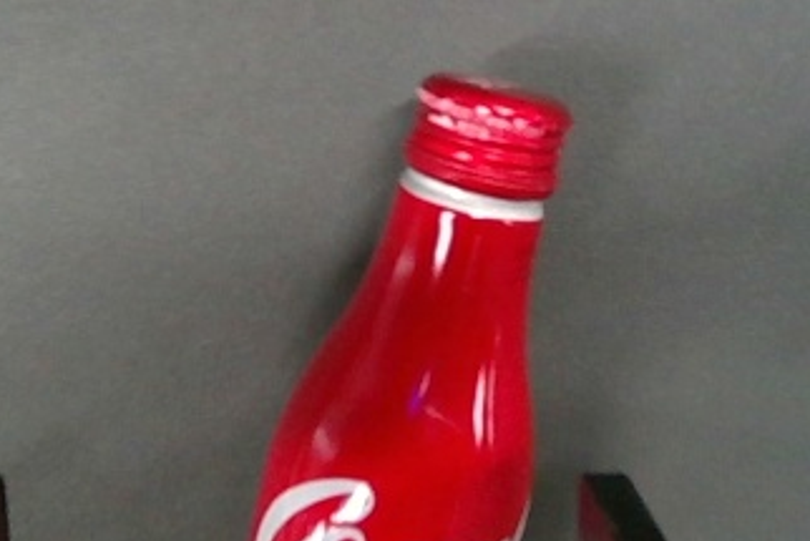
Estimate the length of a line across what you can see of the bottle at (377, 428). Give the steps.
True size: about 4.6 cm
Edges: (286, 407), (532, 464)
Size in pixels = sqrt((532 - 286)^2 + (464 - 407)^2) = 253 px
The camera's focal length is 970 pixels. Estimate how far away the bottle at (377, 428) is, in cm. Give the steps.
Depth = focal length * true size / size in pixels = 970 * 4.6 / 253 = 17.6 cm
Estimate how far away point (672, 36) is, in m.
0.198
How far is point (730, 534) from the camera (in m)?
0.218
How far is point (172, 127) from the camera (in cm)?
20.5
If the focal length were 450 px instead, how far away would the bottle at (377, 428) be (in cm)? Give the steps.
Depth = focal length * true size / size in pixels = 450 * 4.6 / 253 = 8.2 cm
